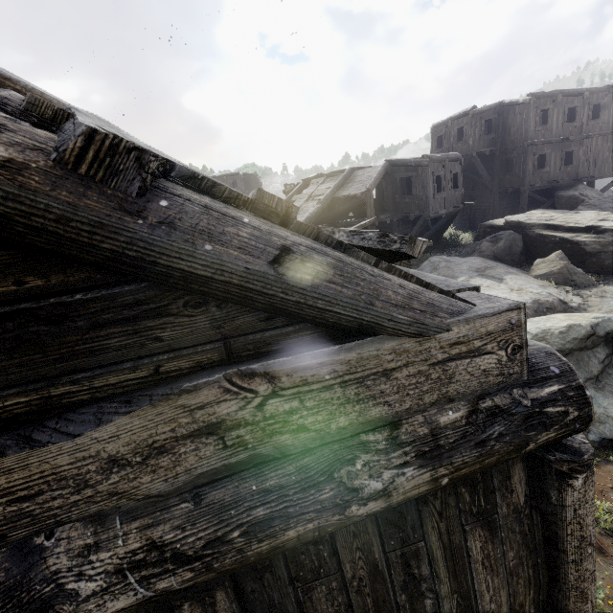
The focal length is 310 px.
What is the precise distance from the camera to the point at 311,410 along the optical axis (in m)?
1.30

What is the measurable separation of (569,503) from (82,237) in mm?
2652

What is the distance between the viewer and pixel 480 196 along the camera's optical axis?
81.1ft

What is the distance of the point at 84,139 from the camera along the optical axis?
0.79m

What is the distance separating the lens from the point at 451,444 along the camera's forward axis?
1.41 metres

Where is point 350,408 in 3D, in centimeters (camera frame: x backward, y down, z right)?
(-135, 45, 19)

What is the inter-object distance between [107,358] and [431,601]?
6.87 feet

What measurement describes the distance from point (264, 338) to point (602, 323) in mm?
10193

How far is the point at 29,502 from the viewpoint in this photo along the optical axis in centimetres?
109

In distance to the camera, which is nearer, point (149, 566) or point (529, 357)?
point (149, 566)

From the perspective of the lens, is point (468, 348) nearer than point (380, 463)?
No

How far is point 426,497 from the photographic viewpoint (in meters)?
1.60

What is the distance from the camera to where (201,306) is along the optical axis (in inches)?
45.1

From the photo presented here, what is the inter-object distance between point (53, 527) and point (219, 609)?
0.77 m

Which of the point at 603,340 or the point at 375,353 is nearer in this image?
the point at 375,353

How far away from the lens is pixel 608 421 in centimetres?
654

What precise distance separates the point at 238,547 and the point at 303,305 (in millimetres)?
983

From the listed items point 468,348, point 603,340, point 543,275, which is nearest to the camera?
point 468,348

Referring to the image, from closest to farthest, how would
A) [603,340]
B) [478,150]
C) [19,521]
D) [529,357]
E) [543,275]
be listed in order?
1. [19,521]
2. [529,357]
3. [603,340]
4. [543,275]
5. [478,150]

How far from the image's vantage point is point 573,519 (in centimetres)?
176

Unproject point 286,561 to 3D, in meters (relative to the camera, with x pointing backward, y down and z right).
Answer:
(-1.47, 1.22, -0.09)

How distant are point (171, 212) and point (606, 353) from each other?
10.7 m

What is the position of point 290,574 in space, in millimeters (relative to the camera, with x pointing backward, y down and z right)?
(-1484, 1297, -77)
